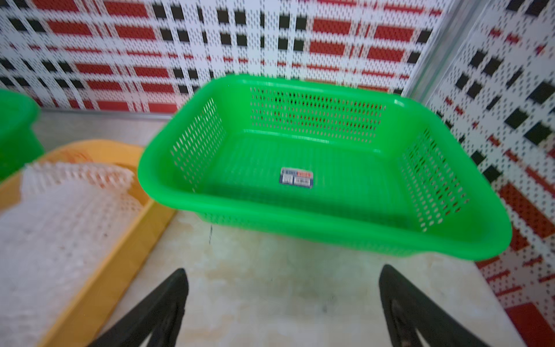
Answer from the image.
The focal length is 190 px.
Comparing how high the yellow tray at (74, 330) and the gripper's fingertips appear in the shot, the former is lower.
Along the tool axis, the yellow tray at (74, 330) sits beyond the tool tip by 2 centimetres.
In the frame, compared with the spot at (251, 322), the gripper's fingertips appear higher.
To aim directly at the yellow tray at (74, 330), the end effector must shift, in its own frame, down.
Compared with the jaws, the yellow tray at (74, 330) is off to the left.
